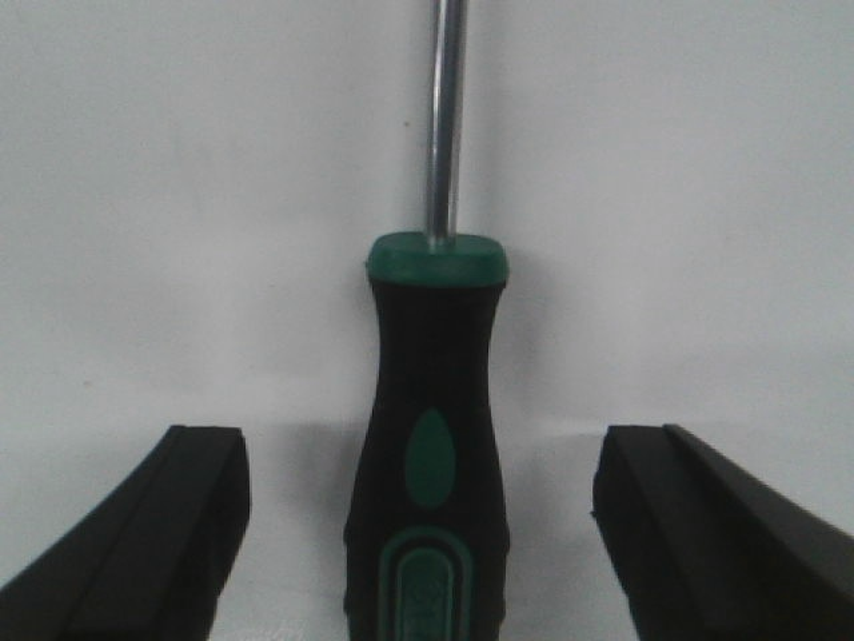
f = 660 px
I want to touch the shaft at column 449, row 52. How should I move, in my own frame? I need it in centimeters. Round it.

right 0 cm, up 7 cm, forward 3 cm

What distance separates the screwdriver at column 424, row 533 from the camera? I need it in centimeters. Round it.

12 cm

Which horizontal and vertical shift centers the end effector on the screwdriver at column 424, row 533? I need it in centimeters. Round it.

left 0 cm, down 1 cm

